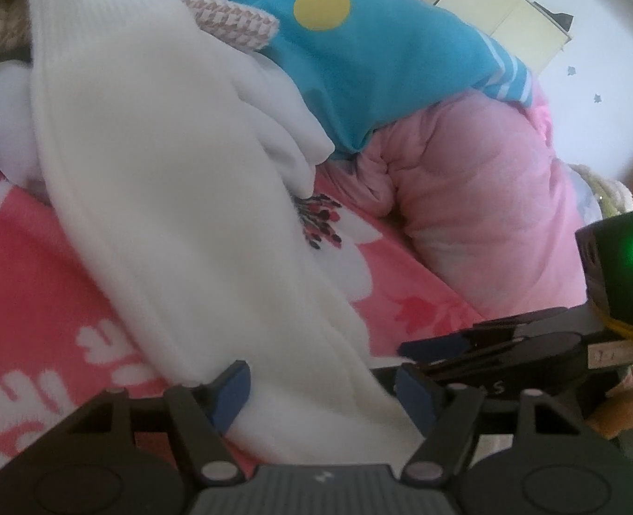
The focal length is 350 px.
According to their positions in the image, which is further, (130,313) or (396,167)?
(396,167)

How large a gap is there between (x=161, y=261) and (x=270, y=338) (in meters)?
0.055

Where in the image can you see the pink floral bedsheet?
[16, 273]

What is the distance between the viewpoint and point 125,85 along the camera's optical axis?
0.128 m

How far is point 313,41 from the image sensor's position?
12.45 inches

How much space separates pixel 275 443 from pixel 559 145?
2.491 m

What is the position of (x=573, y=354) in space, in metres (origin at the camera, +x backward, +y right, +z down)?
(-0.128, 0.123, 0.043)

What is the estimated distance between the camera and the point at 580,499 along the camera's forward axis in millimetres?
38

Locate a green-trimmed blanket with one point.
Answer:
[623, 197]

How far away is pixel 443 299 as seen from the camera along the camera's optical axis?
0.367 meters

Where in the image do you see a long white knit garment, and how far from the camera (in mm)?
(157, 212), 131 mm

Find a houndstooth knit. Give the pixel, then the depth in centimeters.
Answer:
(230, 21), 20.6 centimeters

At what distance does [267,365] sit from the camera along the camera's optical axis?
0.139 metres

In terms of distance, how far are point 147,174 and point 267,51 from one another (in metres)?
0.257

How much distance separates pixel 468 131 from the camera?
0.351 meters

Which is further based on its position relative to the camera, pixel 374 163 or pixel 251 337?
pixel 374 163

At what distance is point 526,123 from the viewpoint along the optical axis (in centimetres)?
38.5

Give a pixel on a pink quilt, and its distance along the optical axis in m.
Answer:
(472, 193), 0.362 m

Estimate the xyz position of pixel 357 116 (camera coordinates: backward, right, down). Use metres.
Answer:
(-0.360, 0.044, -0.156)

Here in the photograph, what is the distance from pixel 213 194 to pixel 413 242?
327 millimetres

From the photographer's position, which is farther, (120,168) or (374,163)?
(374,163)

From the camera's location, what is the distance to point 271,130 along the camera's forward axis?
21.9cm
